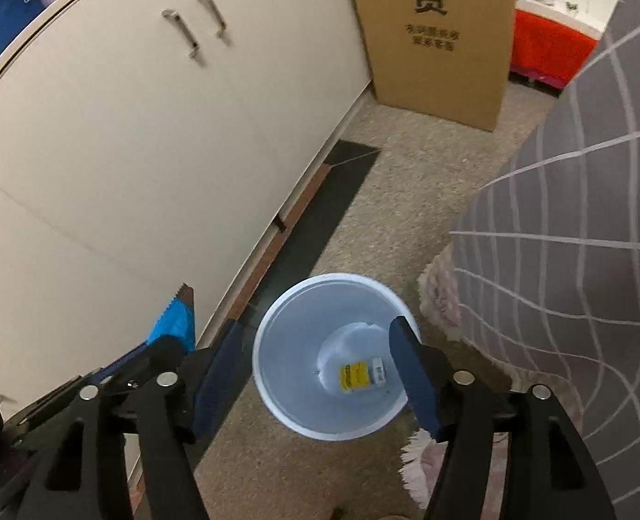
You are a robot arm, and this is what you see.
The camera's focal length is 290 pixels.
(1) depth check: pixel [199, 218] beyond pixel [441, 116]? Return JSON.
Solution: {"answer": false}
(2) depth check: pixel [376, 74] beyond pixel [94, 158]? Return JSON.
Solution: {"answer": true}
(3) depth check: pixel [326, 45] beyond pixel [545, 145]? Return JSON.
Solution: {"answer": true}
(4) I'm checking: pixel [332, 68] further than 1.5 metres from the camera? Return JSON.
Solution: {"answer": false}
